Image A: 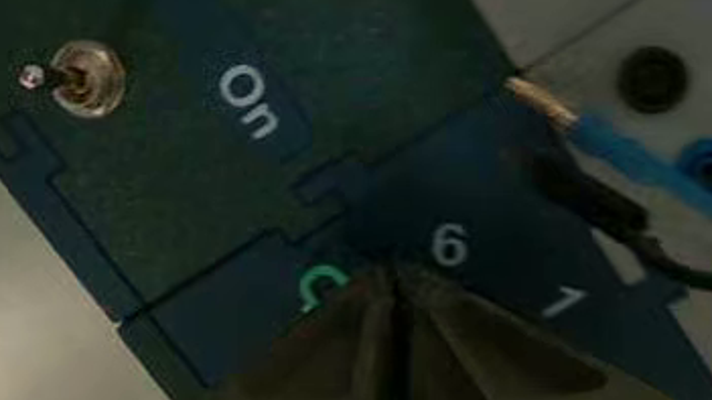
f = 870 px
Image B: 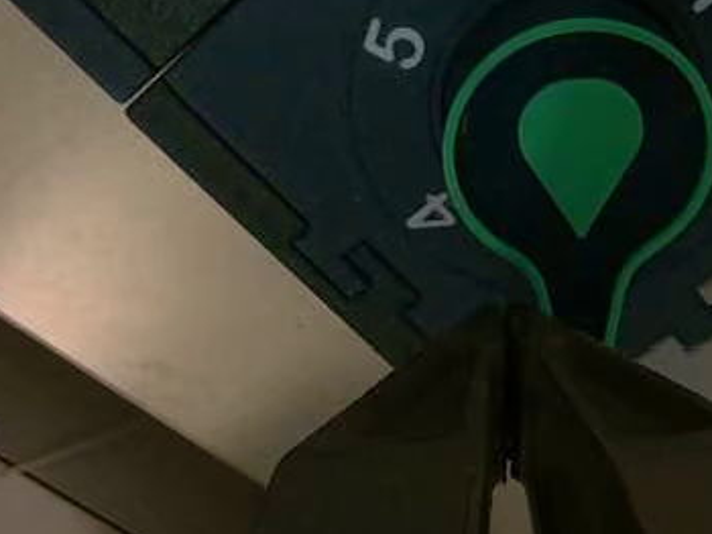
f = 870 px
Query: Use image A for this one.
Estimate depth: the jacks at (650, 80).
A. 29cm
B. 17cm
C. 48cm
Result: B
